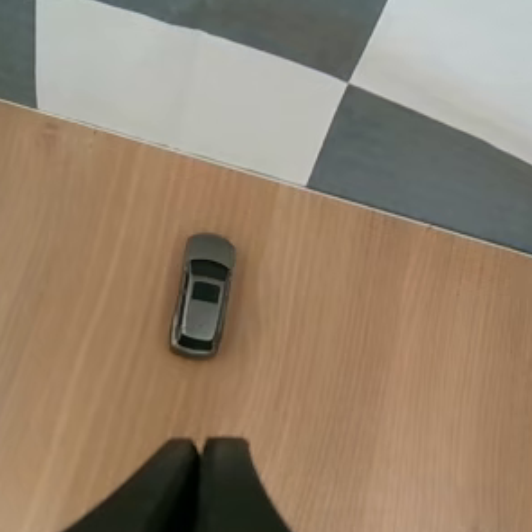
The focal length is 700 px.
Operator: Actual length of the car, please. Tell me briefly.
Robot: The longest measurement of the car is around 6.6 centimetres.
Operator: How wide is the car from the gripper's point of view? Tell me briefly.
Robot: The car measures 2.4 centimetres across.
